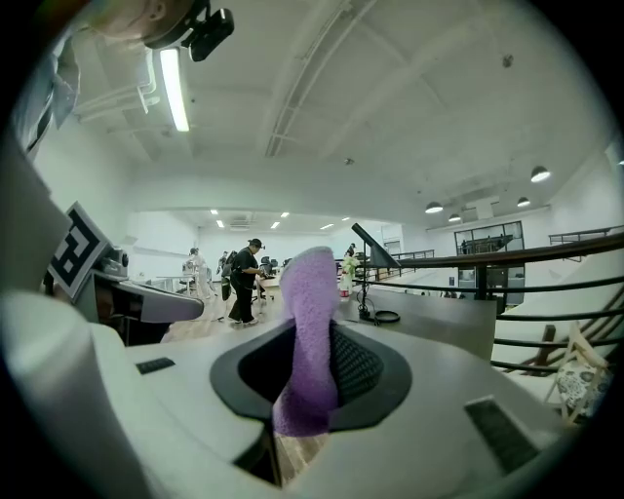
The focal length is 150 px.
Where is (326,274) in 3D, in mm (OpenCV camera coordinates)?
(9, 20, 103)

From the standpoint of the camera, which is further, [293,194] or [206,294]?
[206,294]

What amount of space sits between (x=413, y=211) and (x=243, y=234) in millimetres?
6838

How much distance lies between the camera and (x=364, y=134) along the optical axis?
2.542 meters

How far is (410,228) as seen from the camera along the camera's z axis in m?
5.130

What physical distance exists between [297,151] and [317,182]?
0.867m

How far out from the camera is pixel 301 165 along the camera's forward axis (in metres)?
3.172

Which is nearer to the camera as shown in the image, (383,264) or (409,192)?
(383,264)

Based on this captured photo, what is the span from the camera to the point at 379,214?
4.161 metres

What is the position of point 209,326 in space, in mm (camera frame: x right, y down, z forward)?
(-1814, 1400, 2053)

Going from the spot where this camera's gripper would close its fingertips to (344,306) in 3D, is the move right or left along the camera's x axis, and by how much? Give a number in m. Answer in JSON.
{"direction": "right", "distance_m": 0.217}

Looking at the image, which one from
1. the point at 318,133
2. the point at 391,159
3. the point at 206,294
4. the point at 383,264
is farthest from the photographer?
the point at 206,294

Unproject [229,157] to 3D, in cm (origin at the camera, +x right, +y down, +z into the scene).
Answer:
(-174.4, -185.9, 254.1)

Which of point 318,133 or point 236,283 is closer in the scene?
point 236,283

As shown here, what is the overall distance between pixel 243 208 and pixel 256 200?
319mm

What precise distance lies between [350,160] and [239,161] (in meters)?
2.259

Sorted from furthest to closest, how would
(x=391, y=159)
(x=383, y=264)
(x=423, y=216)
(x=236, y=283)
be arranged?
(x=423, y=216), (x=391, y=159), (x=236, y=283), (x=383, y=264)

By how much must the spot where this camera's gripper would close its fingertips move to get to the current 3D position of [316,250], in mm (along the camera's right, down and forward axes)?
(9, -50, 3)

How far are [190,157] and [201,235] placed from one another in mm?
3846

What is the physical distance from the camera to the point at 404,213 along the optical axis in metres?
4.553

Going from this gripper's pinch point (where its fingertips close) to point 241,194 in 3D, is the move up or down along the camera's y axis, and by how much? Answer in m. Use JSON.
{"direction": "up", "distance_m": 1.095}

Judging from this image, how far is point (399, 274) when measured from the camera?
15.890 ft

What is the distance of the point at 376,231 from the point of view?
546.8cm

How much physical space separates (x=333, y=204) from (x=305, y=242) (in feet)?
9.561

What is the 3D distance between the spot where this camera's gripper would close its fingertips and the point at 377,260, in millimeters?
652

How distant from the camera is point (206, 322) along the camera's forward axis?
2.231 metres

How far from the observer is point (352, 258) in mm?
1203
